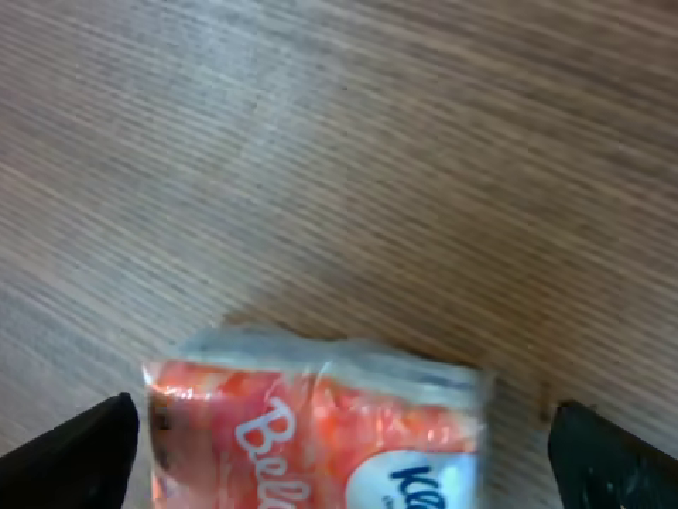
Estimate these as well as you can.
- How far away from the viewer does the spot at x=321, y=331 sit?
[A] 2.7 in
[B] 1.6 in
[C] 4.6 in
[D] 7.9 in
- [C] 4.6 in
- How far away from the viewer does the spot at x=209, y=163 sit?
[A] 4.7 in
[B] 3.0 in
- [A] 4.7 in
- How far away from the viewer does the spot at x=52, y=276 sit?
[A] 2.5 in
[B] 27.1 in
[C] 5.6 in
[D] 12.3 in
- [C] 5.6 in
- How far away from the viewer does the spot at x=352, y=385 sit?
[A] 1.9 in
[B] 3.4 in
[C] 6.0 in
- [B] 3.4 in
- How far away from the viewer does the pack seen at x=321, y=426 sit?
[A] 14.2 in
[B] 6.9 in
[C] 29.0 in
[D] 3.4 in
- [D] 3.4 in
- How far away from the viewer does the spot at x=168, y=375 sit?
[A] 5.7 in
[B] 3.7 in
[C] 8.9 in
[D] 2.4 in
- [B] 3.7 in
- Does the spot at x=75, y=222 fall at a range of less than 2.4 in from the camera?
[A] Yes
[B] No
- [B] No
